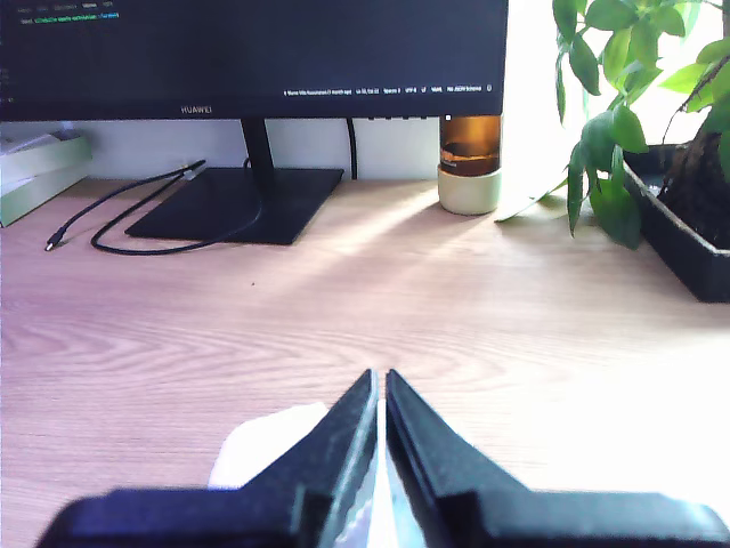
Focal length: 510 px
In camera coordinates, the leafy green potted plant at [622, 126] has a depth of 0.420m.
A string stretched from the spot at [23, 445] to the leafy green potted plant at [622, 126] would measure 0.473m.
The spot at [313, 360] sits 0.339m from the camera.
